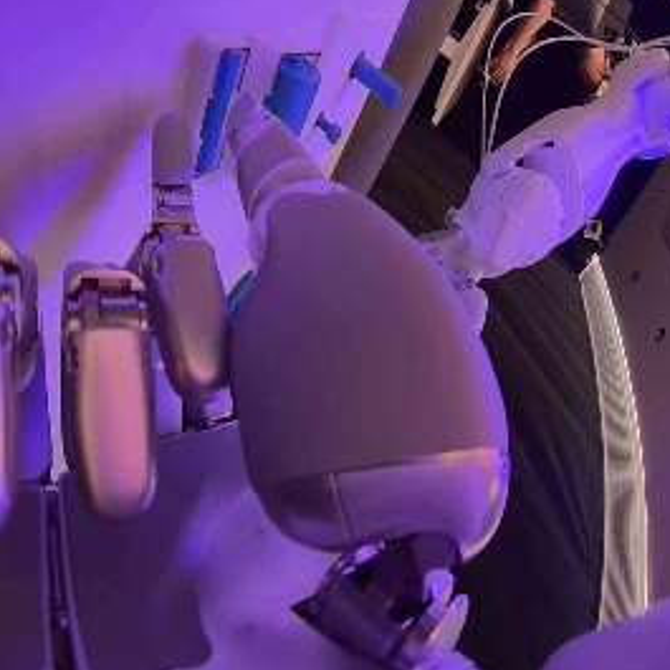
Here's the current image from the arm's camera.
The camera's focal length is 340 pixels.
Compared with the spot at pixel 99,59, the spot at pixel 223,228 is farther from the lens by 15.7 centimetres.
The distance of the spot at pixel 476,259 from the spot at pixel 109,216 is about 36.4 centimetres.
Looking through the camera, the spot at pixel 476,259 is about 37.7 centimetres away.
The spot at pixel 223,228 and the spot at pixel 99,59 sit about 15.7 centimetres from each other.
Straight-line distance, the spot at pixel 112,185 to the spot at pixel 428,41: 53.1 centimetres.
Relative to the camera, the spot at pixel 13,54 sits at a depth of 4.6 centimetres.
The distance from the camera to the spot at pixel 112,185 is 11.0 centimetres.
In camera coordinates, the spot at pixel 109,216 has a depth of 11.9 centimetres.
